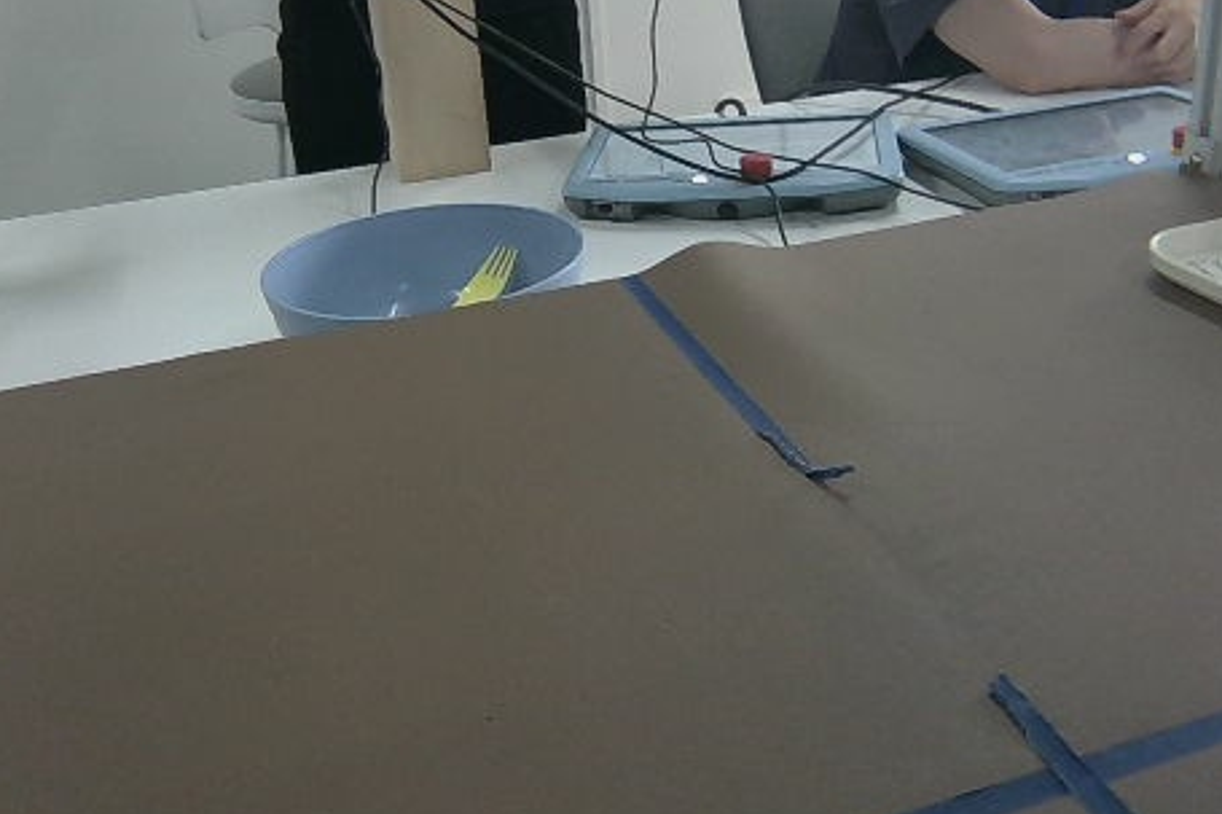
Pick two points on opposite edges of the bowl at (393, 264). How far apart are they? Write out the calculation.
Physical span ≈ 19.5 cm
Edge pixels: (261, 288), (579, 232)
Span in pixels = √((579 − 261)² + (288 − 232)²) = 323 px
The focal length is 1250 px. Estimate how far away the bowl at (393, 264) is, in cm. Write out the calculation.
Distance = focal length × physical span ÷ span in pixels = 1250 × 19.5 ÷ 323 = 75.5 cm
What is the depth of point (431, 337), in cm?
63.2
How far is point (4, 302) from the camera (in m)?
1.008
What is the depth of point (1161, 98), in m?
1.200
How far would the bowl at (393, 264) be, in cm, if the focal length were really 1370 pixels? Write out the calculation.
Distance = focal length × physical span ÷ span in pixels = 1370 × 19.5 ÷ 323 = 82.7 cm
